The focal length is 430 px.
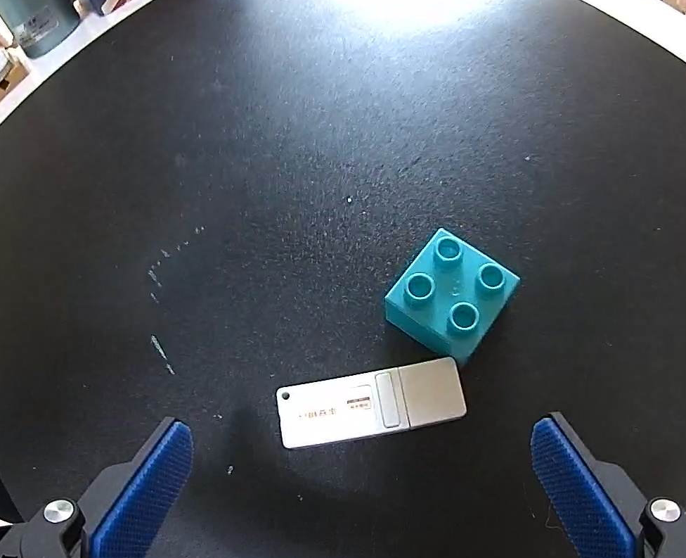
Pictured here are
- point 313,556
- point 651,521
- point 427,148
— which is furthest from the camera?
point 427,148

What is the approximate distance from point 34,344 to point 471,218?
19.8 cm

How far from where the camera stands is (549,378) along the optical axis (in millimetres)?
131

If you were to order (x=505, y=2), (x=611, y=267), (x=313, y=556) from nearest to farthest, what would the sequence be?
1. (x=313, y=556)
2. (x=611, y=267)
3. (x=505, y=2)

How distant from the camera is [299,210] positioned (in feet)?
0.558

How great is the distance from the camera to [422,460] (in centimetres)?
12.5

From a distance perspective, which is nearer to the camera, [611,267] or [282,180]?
[611,267]

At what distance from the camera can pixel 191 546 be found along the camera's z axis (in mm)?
120

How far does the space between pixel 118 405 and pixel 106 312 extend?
0.133ft

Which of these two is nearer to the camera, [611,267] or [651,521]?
[651,521]

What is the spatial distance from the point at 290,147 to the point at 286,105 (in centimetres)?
3.0

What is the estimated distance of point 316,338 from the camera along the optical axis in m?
0.147

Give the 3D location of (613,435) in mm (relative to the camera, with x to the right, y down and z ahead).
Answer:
(92, 52, 119)

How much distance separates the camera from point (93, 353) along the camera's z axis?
0.507 ft

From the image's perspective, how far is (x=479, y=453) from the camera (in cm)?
12.4

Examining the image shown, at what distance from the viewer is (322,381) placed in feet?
0.459

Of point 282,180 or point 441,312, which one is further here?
point 282,180

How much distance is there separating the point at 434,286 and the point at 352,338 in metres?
0.036

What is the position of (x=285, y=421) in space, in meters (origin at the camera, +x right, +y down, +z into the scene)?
(-0.018, 0.043, 0.127)

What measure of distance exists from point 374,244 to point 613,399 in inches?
4.09

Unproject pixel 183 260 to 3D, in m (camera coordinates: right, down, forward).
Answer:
(-0.065, -0.008, 0.167)

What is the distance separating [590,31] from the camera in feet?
0.693

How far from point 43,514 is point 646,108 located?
29.0cm
